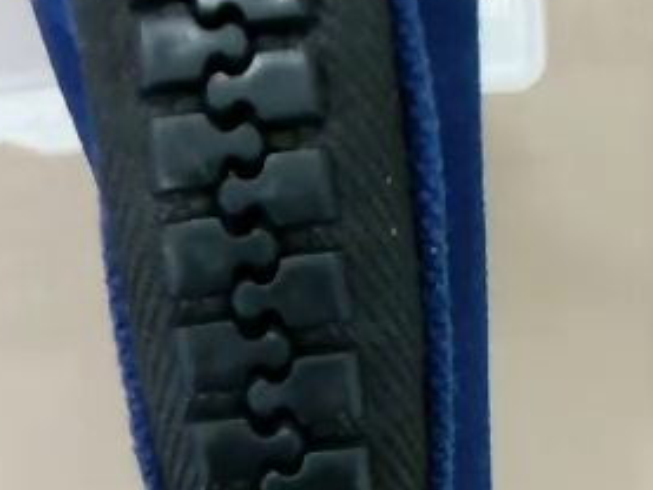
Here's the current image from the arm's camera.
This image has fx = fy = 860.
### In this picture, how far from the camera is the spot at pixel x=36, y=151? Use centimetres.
31.5 cm

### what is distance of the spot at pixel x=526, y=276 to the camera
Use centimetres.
32.4 cm

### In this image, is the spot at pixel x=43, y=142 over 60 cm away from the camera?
nope

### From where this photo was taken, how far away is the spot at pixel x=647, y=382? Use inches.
13.1 in

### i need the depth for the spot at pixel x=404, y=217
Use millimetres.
62 mm

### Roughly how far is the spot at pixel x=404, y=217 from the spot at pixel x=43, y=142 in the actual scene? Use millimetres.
279 mm

